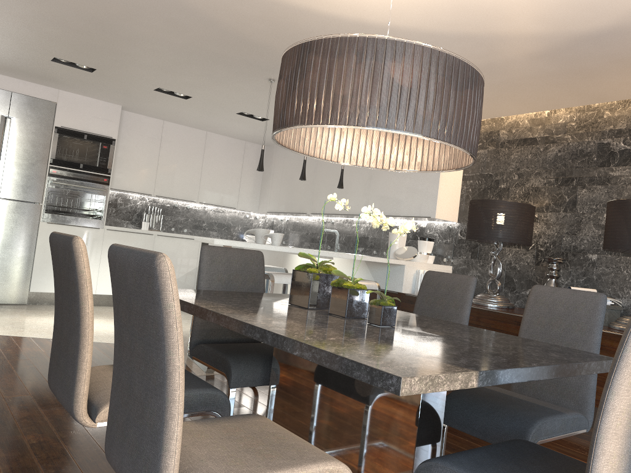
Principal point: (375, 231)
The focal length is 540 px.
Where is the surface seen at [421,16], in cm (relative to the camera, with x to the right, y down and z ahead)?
(29, -132, 332)

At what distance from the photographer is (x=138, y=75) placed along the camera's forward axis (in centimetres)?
531

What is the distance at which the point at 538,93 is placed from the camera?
4.47 meters

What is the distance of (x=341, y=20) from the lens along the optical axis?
3.51 meters

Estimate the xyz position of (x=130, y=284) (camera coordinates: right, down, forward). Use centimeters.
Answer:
(-54, 12, 120)

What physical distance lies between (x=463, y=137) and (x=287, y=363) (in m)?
1.18

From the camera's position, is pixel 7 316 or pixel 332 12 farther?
pixel 7 316

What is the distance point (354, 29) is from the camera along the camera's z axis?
11.9 ft

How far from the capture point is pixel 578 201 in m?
4.77

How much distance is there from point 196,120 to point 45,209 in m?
2.07

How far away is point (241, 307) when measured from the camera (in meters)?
2.02

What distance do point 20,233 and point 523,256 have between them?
5.47m

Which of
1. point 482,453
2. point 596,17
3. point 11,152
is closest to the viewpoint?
point 482,453

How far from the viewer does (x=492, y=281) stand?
4.95m

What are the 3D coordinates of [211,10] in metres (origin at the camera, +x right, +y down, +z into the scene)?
(-1.08, -1.46, 3.59)

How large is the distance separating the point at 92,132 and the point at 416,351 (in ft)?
20.7

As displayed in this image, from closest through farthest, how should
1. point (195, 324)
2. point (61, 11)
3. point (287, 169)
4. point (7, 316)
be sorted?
1. point (195, 324)
2. point (61, 11)
3. point (7, 316)
4. point (287, 169)

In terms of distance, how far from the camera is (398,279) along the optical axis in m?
5.33

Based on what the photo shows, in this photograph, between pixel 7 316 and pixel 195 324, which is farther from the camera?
pixel 7 316

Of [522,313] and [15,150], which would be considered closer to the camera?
[522,313]

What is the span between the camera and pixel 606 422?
1144mm

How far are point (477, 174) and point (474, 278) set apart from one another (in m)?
2.97

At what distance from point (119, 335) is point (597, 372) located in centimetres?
139
